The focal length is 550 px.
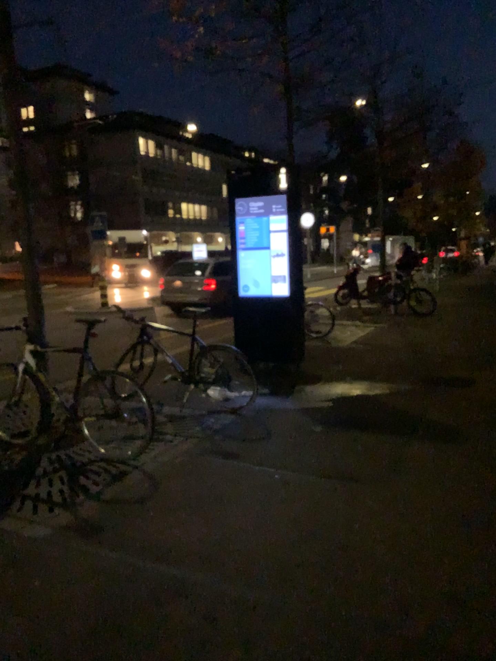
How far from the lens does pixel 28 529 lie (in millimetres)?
3010

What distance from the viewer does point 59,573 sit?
2590 millimetres

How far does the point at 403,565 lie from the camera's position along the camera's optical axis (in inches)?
104

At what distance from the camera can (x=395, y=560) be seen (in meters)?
2.68

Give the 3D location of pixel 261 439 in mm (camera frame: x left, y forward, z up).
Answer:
(-111, 4406, -921)

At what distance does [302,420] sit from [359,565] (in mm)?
2232

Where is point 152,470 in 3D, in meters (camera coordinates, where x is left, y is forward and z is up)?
(0.65, 3.83, -1.01)

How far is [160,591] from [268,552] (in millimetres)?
578

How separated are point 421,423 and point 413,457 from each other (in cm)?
80

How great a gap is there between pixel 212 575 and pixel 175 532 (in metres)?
0.46

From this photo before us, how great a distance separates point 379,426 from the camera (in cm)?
468

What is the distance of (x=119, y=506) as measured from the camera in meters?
3.28

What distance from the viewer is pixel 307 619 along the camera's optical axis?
2.26 meters

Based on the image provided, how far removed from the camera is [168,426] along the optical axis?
4.80 meters

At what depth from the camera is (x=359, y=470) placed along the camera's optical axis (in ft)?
12.4

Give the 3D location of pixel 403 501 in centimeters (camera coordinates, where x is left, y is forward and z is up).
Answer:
(-93, 330, -106)
